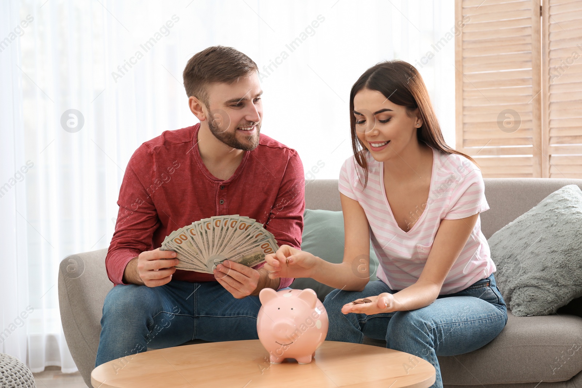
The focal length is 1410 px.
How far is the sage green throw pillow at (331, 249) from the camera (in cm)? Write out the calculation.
Edge pixels: (322, 209), (322, 301)
Actual span: about 23.3 cm
Apparent span = 301 - 209 = 92 px
Distance = focal length * actual span / apparent span = 1410 * 23.3 / 92 = 357.1 cm
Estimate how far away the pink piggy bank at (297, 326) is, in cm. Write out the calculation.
Edge pixels: (299, 289), (299, 363)
Actual span: about 15.1 cm
Apparent span = 363 - 289 = 74 px
Distance = focal length * actual span / apparent span = 1410 * 15.1 / 74 = 287.7 cm
